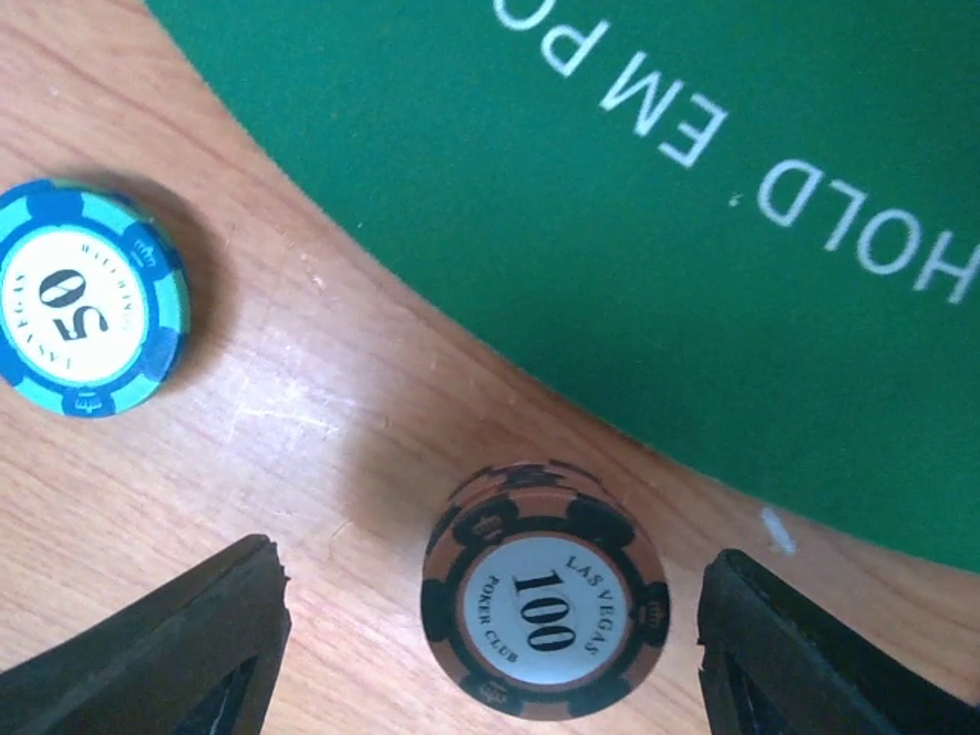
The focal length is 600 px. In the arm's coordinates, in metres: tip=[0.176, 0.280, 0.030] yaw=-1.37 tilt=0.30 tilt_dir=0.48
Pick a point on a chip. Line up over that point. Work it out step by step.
Chip: pixel (94, 282)
Where the gripper would land: (497, 579)
Offset right in the picture ≈ -0.070 m
Offset up in the picture ≈ 0.047 m
Picture right, in the arm's axes = (cos(yaw), sin(yaw)) = (cos(-1.37), sin(-1.37)) = (0.199, -0.980)
Picture up, in the arm's axes = (-sin(yaw), cos(yaw)) = (0.980, 0.199)
Move = offset right × picture right + offset up × picture up = -0.070 × (0.199, -0.980) + 0.047 × (0.980, 0.199) = (0.032, 0.078) m
Goal = tip + move = (0.176, 0.280) + (0.032, 0.078) = (0.208, 0.358) m
Length of the move = √(0.032² + 0.078²) = 0.084 m
Already lined up (within 0.02 m)? 0.084 ≥ 0.02, so no
